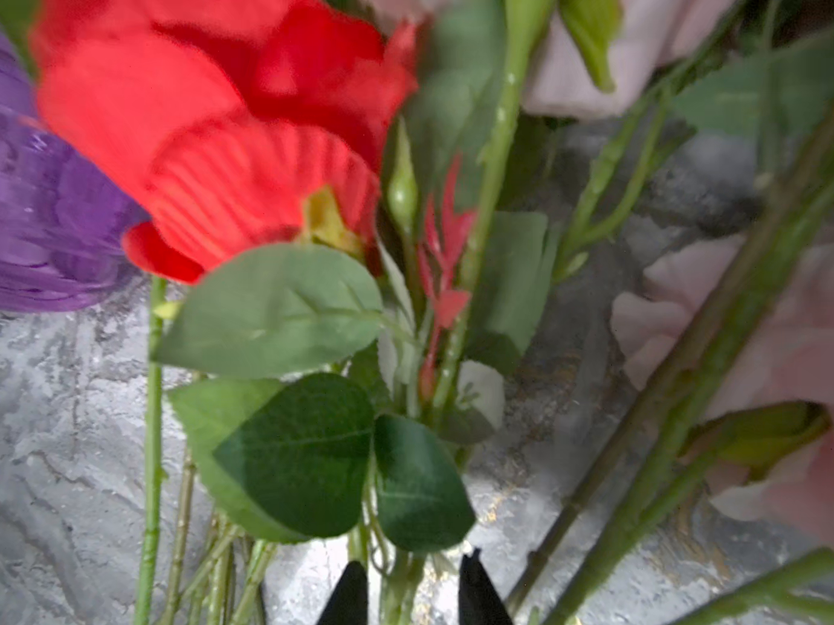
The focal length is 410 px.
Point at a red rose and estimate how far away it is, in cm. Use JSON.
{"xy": [230, 104], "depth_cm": 6.2}
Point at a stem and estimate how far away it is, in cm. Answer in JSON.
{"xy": [153, 409], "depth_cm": 17.6}
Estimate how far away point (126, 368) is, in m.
0.188
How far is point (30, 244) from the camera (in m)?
0.138
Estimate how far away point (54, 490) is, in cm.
20.3
